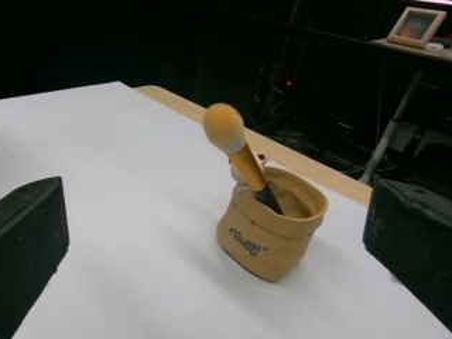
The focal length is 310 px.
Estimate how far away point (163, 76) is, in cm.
160.3
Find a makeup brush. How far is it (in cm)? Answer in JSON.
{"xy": [223, 122], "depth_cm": 18.2}
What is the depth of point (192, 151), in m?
0.46
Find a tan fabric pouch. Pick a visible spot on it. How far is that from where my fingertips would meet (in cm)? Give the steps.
Where the fingertips would meet: at (213, 187), depth ≈ 11.2 cm
Tan fabric pouch: at (264, 236), depth ≈ 24.9 cm
Ahead = object depth - fingertip depth = 24.9 - 11.2 = 13.7 cm
Right of the fingertips ≈ 5.3 cm
Down from the fingertips ≈ 4.8 cm
Straight-line distance = √(ahead² + right² + down²) = √(13.7² + 5.3² + 4.8²) = 15.5 cm
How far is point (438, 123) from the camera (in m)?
1.28
